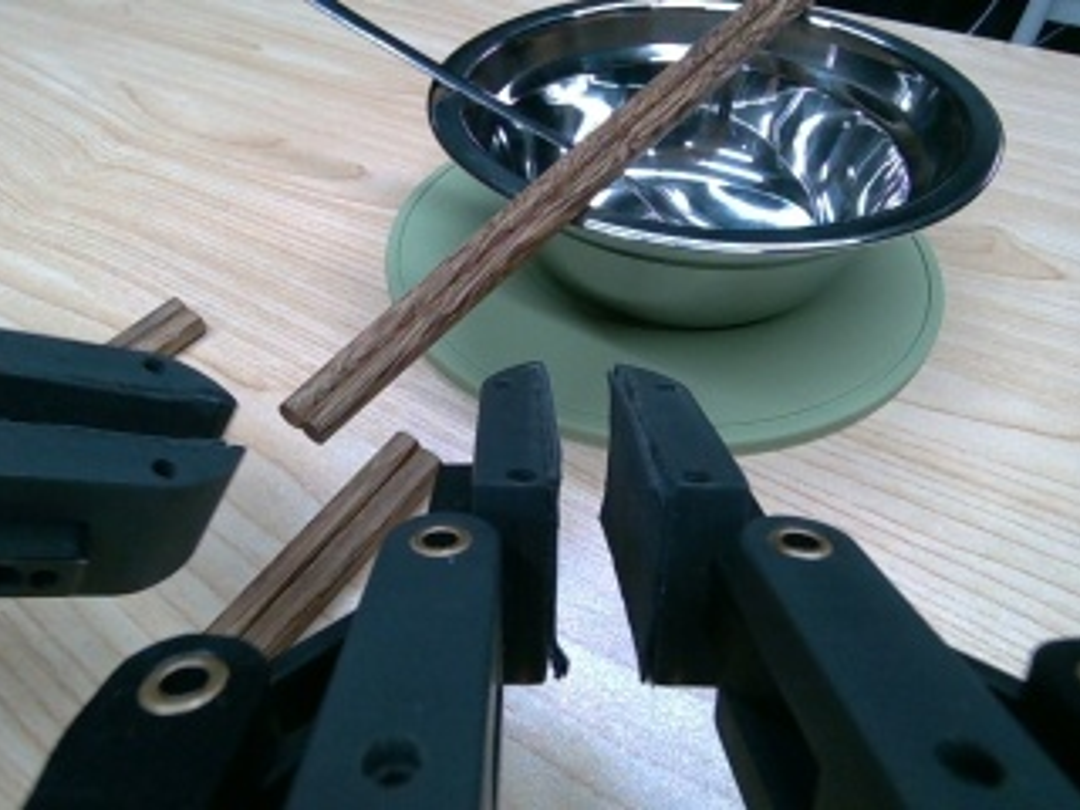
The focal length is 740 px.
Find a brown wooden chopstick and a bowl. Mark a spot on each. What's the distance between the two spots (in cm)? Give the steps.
Brown wooden chopstick: at (298, 582), depth ≈ 14.4 cm
Bowl: at (838, 146), depth ≈ 20.6 cm
Gap in the image plane ≈ 17.1 cm
Depth gap = 20.6 - 14.4 = 6.2 cm
Straight-line distance = √(gap in the image plane² + depth gap²) = √(17.1² + 6.2²) = 18.2 cm
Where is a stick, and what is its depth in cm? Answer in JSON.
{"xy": [403, 332], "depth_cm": 11.6}
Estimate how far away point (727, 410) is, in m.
0.175
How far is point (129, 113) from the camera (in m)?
0.295
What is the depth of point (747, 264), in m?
0.157
